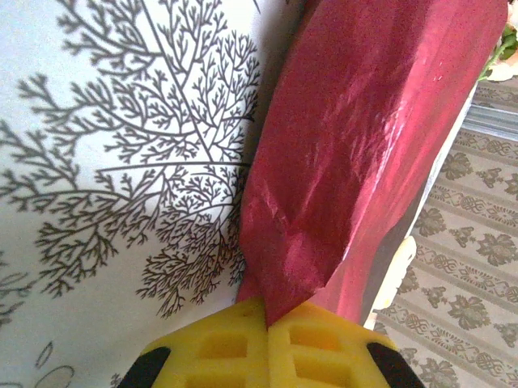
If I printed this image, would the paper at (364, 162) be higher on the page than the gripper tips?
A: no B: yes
B
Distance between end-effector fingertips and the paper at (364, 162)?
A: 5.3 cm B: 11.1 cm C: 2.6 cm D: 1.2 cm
A
